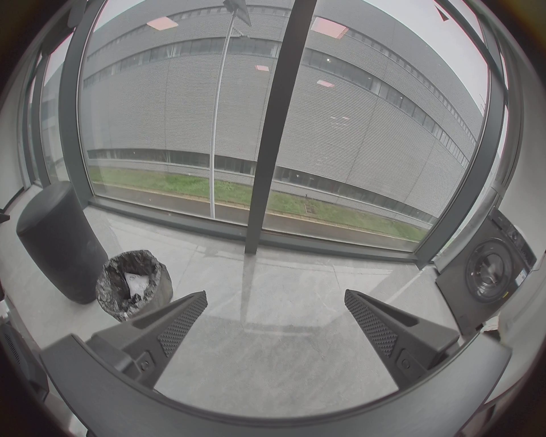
how far away is the spot at pixel (213,268) from the spot at pixel (255,161)
(in meters) Just the number. Answer: 0.551
how far away is the spot at pixel (210,287) from the spot at pixel (406,219)
(in meters) Just the number. Answer: 1.307
how far away is the spot at pixel (242,343) from the spot at pixel (225,148)
(in meters) Just the number. Answer: 0.818
What's the distance to the spot at pixel (213,268) from the camera position (meters)? Just the number. Answer: 0.674
What's the range from the camera to the spot at pixel (242,343) (meters)? Just the number. Answer: 0.441
